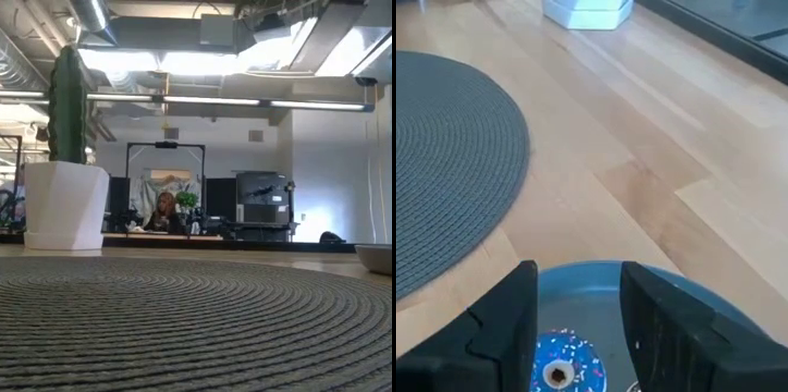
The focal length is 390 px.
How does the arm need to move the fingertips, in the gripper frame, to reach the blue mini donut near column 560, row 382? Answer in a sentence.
The fingertips need to go 0.6 centimeters left, 8.9 centimeters down and 5.5 centimeters forward.
